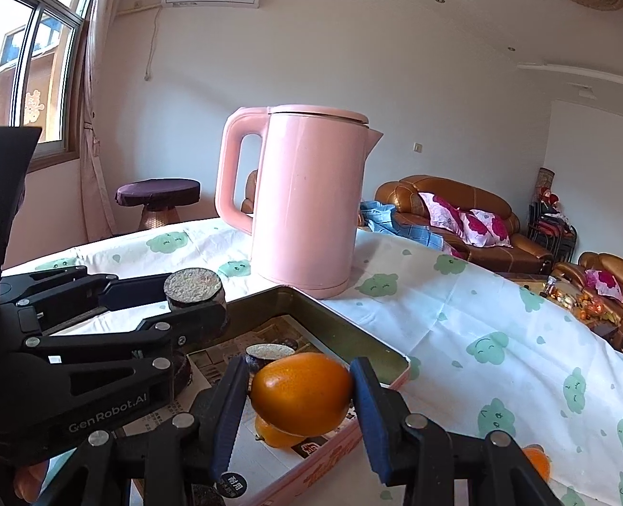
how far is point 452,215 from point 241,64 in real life 212.5 centimetres
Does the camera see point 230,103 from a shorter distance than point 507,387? Nope
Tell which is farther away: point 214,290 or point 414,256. Point 414,256
